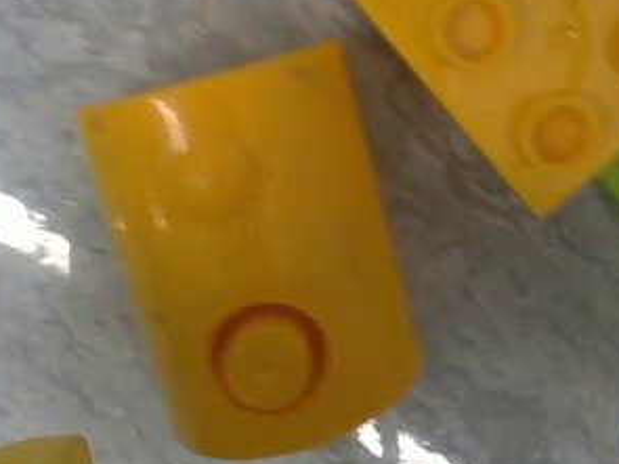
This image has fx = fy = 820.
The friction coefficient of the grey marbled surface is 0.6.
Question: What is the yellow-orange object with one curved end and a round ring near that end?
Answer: It looks like a plastic toy building piece.

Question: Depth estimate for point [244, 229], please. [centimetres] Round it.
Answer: About 9 cm

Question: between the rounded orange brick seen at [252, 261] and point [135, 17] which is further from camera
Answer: Point [135, 17]

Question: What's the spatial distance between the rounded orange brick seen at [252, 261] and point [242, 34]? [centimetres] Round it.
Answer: About 4 cm

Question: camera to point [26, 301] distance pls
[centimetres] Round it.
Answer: About 12 cm

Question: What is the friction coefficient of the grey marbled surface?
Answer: The friction coefficient of the grey marbled surface is 0.6.

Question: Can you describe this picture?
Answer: A yellow-orange plastic piece with a curved end and a ring-shaped recess lies on a shiny grey marbled surface, with part of another yellow piece with round features at the upper right and bits of green and yellow at the edges.

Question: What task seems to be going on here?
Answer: It looks like plastic toy pieces are being picked up or sorted, though the photo doesn't show this for certain.

